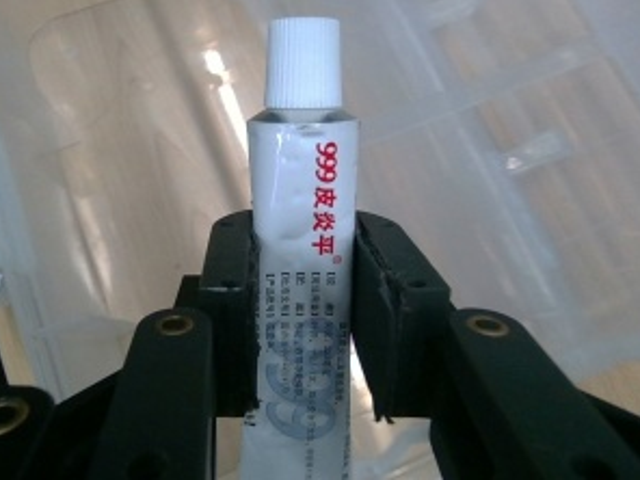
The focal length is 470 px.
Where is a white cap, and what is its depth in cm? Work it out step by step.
Position in the image: (303, 37)
Endpoints: (303, 18), (303, 107)
Apparent size = 107 - 18 = 89 px
Real size ≈ 1.7 cm
Distance = focal length · real size / apparent size = 470 · 1.7 / 89 = 9.0 cm
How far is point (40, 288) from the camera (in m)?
0.272
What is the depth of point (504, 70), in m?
0.318
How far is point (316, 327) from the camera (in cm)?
9.3
